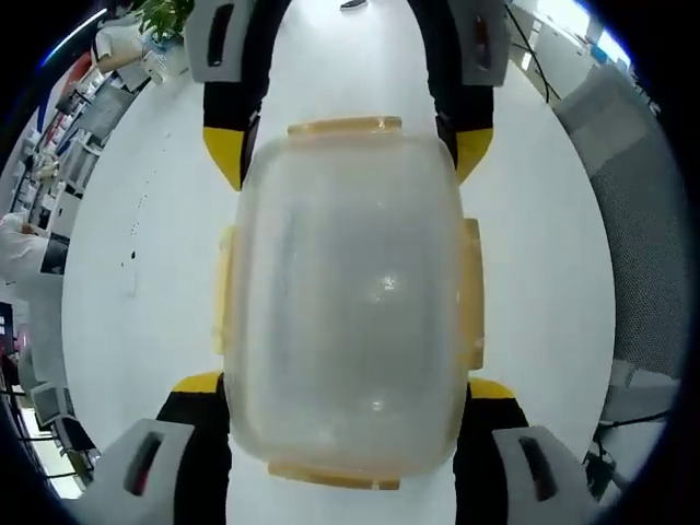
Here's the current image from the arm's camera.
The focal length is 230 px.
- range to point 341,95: 205 mm
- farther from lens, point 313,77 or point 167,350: point 313,77
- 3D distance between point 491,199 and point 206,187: 280 mm
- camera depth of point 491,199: 161 mm
